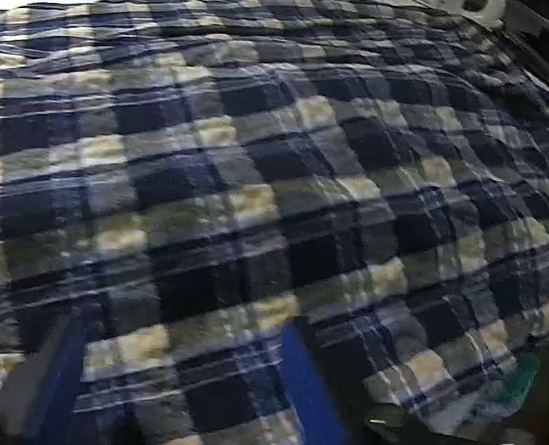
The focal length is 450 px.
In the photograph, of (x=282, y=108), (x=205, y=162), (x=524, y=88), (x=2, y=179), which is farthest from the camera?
(x=524, y=88)

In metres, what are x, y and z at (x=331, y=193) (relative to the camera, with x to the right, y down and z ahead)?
(0.023, -0.011, 0.177)

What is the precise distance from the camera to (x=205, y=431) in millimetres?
122

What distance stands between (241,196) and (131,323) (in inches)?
2.43

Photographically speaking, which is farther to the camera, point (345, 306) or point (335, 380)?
point (345, 306)

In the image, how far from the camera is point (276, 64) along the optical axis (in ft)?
0.735

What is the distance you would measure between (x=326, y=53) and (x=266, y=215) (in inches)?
7.01

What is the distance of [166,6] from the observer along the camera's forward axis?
33.2 cm

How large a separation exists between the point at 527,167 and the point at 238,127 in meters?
0.182

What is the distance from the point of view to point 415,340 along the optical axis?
16.5 cm

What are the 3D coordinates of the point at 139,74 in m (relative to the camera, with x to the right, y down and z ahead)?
(-0.061, -0.069, 0.194)

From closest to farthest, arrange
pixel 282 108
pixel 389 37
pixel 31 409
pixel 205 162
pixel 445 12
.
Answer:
pixel 31 409 → pixel 205 162 → pixel 282 108 → pixel 389 37 → pixel 445 12

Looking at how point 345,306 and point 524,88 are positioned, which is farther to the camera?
point 524,88

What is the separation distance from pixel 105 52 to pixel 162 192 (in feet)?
0.468

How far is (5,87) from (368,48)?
0.273 metres

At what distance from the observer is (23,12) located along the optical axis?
0.925 feet

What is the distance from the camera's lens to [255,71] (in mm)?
215

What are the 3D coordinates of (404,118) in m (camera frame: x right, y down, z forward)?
(0.069, -0.053, 0.224)

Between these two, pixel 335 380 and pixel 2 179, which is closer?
pixel 335 380

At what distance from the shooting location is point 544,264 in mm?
195

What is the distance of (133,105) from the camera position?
18.2 centimetres

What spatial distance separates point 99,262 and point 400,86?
0.601 feet

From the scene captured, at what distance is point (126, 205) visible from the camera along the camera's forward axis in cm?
15.3
